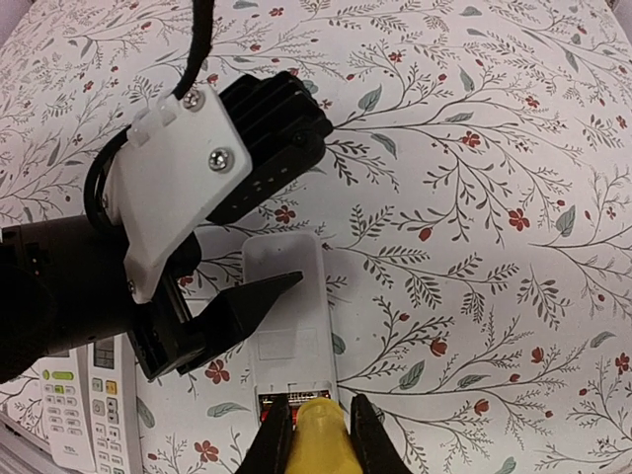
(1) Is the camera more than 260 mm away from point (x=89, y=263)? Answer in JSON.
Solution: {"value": false}
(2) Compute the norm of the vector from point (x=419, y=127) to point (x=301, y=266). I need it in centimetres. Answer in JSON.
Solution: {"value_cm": 14.6}
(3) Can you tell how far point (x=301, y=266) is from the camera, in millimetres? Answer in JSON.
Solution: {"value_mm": 222}
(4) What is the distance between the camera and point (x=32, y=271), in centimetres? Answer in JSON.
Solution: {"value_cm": 9.2}
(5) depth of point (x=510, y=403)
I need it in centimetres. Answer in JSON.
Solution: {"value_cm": 19.3}
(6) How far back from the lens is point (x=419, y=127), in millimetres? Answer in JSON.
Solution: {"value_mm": 255}
